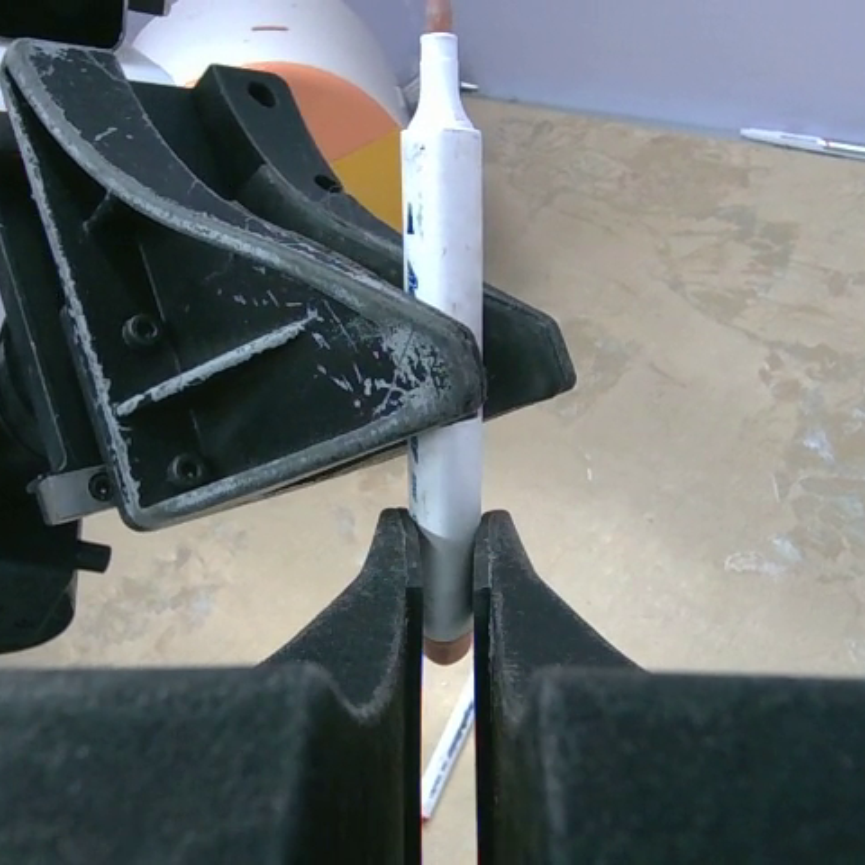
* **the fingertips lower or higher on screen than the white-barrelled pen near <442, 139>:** lower
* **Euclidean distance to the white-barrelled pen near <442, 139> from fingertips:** 7 centimetres
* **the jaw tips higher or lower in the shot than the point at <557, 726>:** higher
